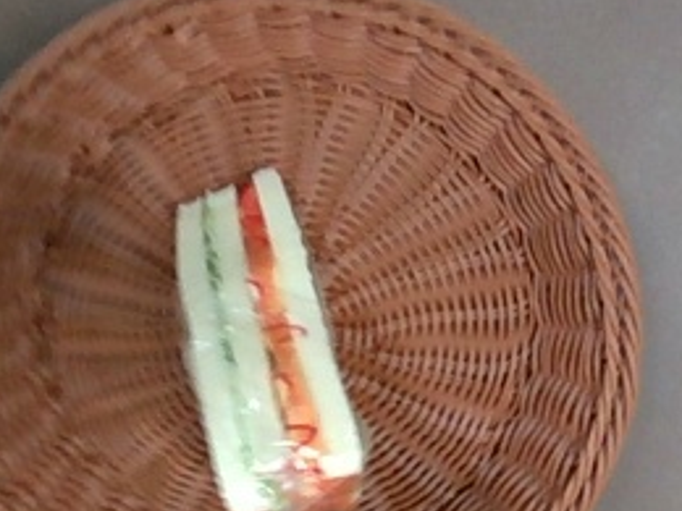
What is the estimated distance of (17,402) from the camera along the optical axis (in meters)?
0.443

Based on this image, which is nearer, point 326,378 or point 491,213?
point 326,378

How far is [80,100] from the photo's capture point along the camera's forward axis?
418mm

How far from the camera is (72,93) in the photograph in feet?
1.355

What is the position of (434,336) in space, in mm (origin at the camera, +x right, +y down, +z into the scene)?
(41, 35, 446)

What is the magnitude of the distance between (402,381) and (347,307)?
0.041 metres

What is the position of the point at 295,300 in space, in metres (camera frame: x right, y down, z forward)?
(-0.017, 0.016, 0.381)

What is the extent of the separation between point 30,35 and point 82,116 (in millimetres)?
56

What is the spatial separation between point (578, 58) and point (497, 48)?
0.210 feet

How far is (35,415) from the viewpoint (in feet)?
1.477

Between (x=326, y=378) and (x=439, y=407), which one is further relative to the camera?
(x=439, y=407)

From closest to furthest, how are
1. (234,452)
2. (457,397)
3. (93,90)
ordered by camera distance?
(234,452) < (93,90) < (457,397)

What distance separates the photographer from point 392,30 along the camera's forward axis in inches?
15.54

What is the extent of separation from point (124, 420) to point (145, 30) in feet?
0.567

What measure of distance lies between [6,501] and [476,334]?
0.211 metres

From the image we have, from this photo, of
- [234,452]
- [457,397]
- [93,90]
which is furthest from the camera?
[457,397]

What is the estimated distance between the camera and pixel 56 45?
0.395m

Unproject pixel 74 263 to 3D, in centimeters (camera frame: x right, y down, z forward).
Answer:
(-11.7, 0.3, 45.2)

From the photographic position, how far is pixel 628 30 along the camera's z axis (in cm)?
43.4

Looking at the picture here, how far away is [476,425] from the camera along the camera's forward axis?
1.482 feet

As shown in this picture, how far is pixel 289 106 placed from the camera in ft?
1.435

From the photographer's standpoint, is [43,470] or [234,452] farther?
[43,470]

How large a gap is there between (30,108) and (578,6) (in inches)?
9.15
